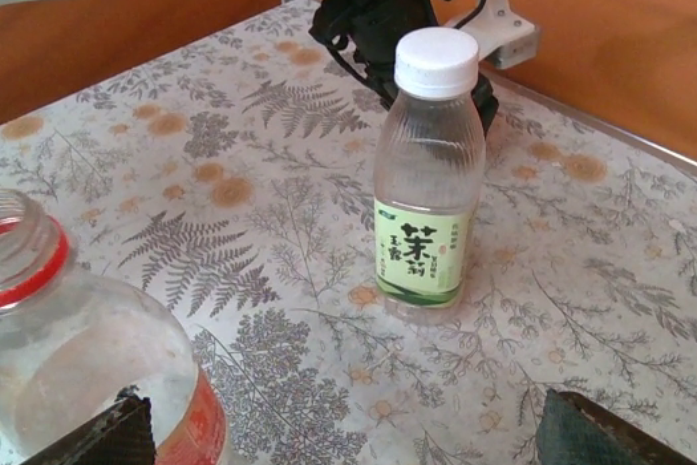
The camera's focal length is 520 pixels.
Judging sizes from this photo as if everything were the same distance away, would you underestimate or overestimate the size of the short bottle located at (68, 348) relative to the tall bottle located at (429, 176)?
overestimate

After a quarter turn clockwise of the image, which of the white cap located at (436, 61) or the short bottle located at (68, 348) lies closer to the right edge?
the white cap

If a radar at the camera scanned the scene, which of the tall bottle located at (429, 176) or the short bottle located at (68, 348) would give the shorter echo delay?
the short bottle

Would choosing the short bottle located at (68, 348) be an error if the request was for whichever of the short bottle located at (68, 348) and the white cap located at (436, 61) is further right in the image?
yes

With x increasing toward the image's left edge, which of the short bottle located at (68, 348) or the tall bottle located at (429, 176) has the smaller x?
the tall bottle

